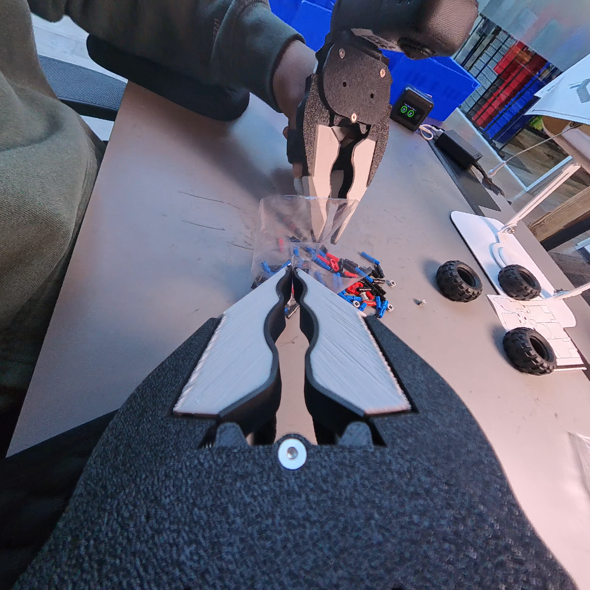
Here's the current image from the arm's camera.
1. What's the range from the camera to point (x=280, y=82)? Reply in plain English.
Approximately 0.243m.
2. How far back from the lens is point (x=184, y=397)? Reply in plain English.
The depth is 0.067m.
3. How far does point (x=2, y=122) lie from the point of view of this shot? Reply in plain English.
Its depth is about 0.145m.
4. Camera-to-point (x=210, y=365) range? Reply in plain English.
It's roughly 0.076m from the lens.
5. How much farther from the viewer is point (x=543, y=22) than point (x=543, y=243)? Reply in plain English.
Roughly 1.576m farther from the camera.
